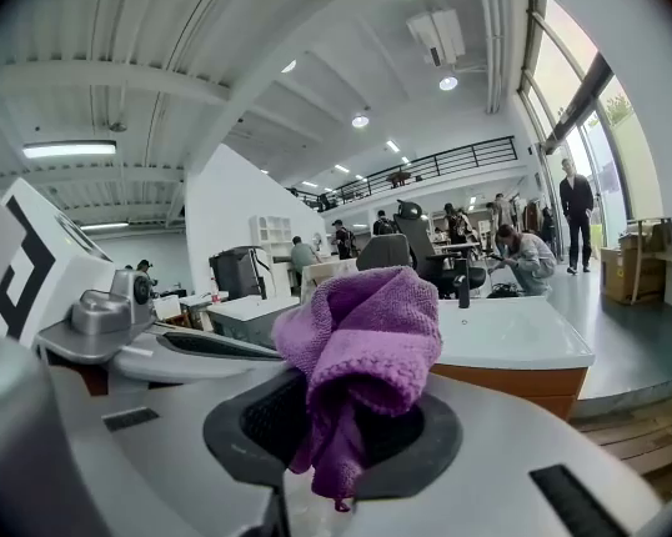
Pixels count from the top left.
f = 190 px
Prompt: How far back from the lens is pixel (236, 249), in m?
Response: Approximately 2.44 m.

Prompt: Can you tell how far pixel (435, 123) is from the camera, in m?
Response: Approximately 4.36 m.

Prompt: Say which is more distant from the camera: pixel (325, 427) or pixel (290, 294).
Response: Pixel (290, 294).

